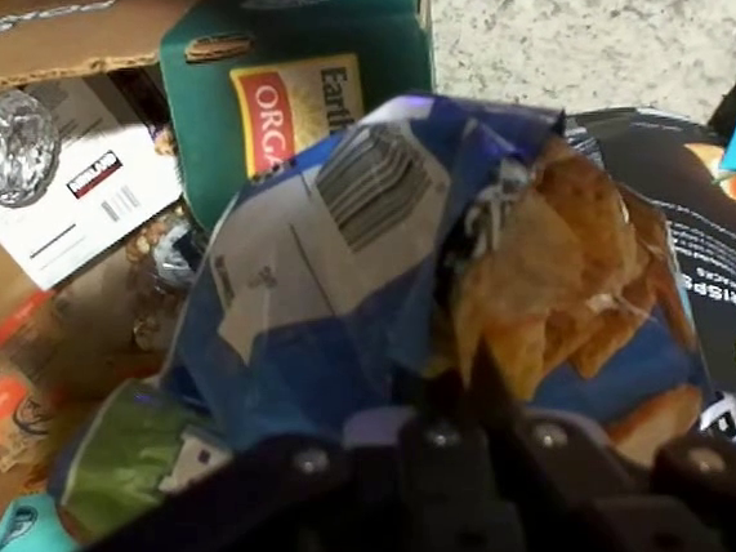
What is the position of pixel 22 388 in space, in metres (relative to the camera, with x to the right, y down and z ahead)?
(-0.295, 0.097, 0.781)

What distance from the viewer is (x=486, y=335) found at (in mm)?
154

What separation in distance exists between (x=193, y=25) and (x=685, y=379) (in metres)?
0.295

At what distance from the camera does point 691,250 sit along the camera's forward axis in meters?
0.524

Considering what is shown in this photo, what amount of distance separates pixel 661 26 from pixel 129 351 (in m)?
0.460

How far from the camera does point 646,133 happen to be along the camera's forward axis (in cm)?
60.9

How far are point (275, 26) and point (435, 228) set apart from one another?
23.8cm

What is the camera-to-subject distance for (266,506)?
0.109m

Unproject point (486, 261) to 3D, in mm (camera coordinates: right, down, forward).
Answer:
(19, -2, 157)

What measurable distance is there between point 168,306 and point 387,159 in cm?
57.2

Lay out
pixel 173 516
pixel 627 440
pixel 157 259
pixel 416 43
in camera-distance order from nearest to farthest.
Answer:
pixel 173 516, pixel 627 440, pixel 416 43, pixel 157 259

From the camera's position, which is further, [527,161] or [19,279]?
[19,279]

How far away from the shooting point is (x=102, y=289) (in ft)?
2.425

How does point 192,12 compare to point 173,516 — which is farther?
point 192,12

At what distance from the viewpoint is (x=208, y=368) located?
0.587ft

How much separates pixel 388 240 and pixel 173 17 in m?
0.297

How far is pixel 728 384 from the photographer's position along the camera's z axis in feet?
1.587

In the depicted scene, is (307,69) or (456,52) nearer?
(307,69)

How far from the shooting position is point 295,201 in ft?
0.601

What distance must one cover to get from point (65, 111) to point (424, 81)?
0.286 metres

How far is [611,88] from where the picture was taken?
662 mm

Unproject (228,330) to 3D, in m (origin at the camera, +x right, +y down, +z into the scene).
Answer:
(-0.027, 0.010, 0.179)

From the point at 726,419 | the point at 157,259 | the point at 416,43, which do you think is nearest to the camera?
the point at 416,43
